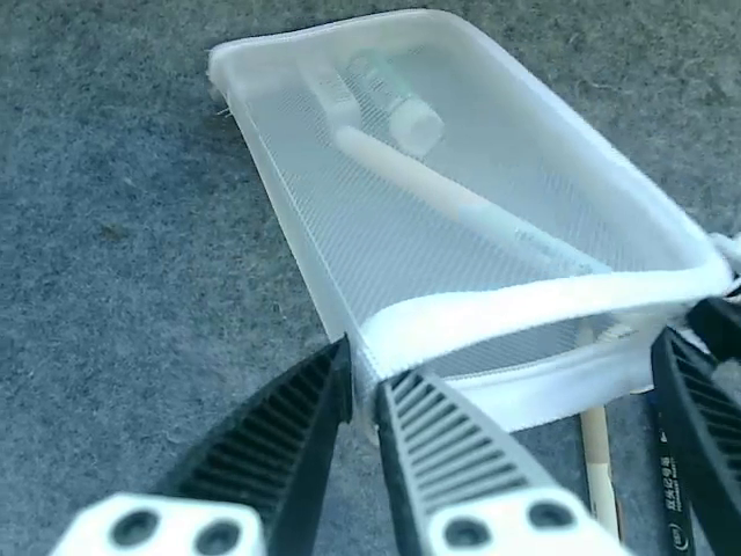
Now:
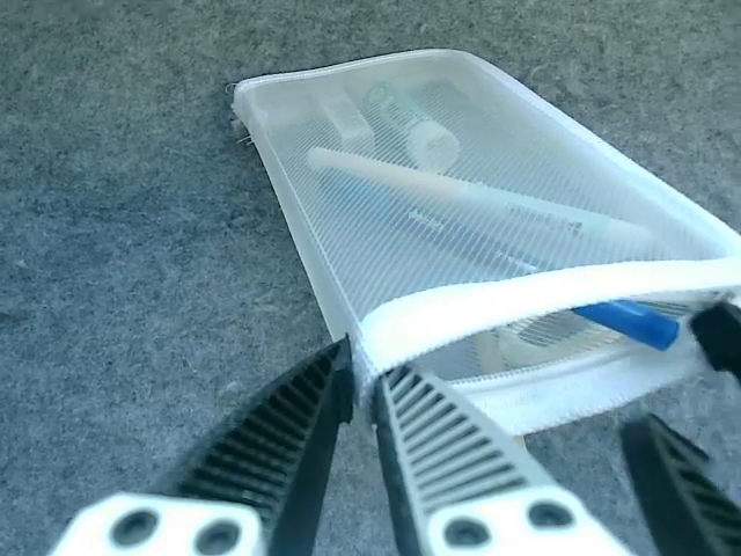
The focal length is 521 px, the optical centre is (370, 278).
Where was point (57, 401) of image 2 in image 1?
[147, 322]
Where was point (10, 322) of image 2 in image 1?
[111, 237]
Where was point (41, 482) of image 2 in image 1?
[122, 397]
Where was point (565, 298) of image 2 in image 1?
moved
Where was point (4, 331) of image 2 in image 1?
[103, 245]
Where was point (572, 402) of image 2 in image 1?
moved
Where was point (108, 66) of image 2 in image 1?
out of view
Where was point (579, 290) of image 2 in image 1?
moved
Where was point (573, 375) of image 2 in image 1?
moved
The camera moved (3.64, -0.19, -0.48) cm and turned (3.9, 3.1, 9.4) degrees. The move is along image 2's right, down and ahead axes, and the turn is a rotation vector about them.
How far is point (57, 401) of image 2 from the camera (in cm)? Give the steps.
In image 1: (147, 322)
Lens distortion: small
Corrected for the turn = (147, 322) rotated by (-3.9, -3.1, -9.4) degrees = (124, 399)
Parallax in x = 124 - 57 = 67 px
Pixels from centre = 124 - 370 = -246 px
Depth = (focal length * move right - pixels from centre * move ahead) / parallax = (521 * 3.64 - (-246) * (-0.48)) / 67 = (1896.44 - 118.08) / 67 = 1778.36 / 67 = 26.5 cm
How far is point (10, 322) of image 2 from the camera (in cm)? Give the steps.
In image 1: (111, 237)
Lens distortion: small
Corrected for the turn = (111, 237) rotated by (-3.9, -3.1, -9.4) degrees = (75, 318)
Parallax in x = 75 - 10 = 65 px
Pixels from centre = 75 - 370 = -295 px
Depth = (focal length * move right - pixels from centre * move ahead) / parallax = (521 * 3.64 - (-295) * (-0.48)) / 65 = (1896.44 - 141.6) / 65 = 1754.84 / 65 = 27.0 cm
